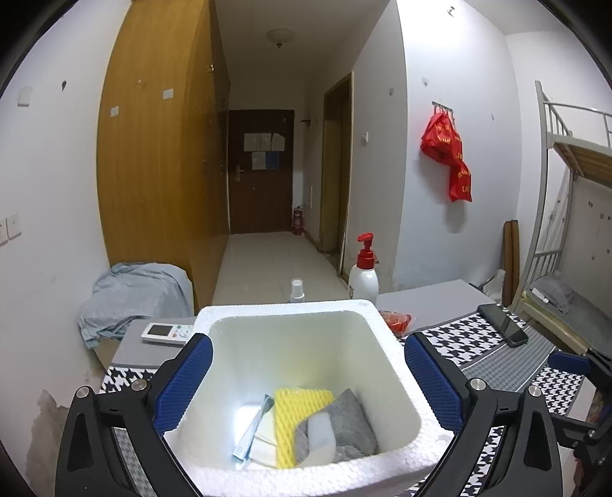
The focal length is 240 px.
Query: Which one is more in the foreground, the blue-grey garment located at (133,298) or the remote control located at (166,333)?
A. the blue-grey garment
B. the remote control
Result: B. the remote control
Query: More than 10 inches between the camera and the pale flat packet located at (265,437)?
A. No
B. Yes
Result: A. No
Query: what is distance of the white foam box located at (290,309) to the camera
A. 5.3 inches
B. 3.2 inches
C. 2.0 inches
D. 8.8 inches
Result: D. 8.8 inches
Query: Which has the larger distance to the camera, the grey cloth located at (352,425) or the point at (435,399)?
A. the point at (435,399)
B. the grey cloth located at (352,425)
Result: B. the grey cloth located at (352,425)
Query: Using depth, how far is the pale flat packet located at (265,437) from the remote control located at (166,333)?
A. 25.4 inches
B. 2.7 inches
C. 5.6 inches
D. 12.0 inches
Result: D. 12.0 inches
